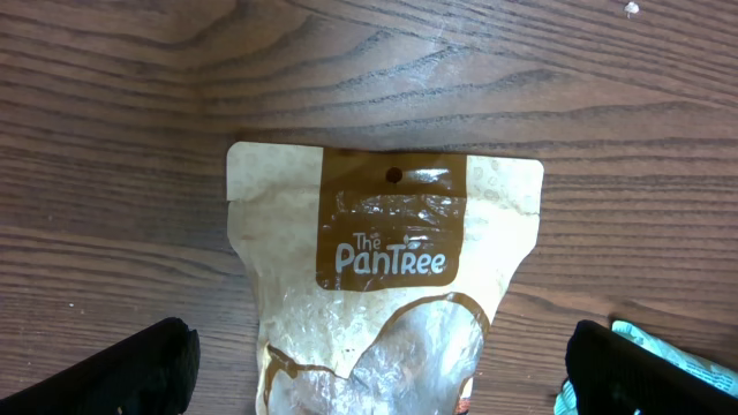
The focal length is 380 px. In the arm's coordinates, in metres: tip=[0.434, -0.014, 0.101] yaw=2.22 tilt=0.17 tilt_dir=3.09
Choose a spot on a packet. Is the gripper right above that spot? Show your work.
Packet: at (383, 238)
Going straight down, the gripper lands at: (349, 225)
Offset right in the picture ≈ 0.015 m
Offset up in the picture ≈ -0.006 m
Picture right, in the arm's axes = (cos(yaw), sin(yaw)) = (cos(2.22), sin(2.22)) = (-0.605, 0.797)
Picture up, in the arm's axes = (-sin(yaw), cos(yaw)) = (-0.797, -0.605)
Move = offset right × picture right + offset up × picture up = 0.015 × (-0.605, 0.797) + (-0.006) × (-0.797, -0.605) = (-0.004, 0.016) m
New position = tip + move = (0.434, -0.014) + (-0.004, 0.016) = (0.430, 0.002) m
Distance to move = √((-0.004)² + 0.016²) = 0.016 m
Lined up (within 0.02 m)? 0.016 < 0.02, so yes
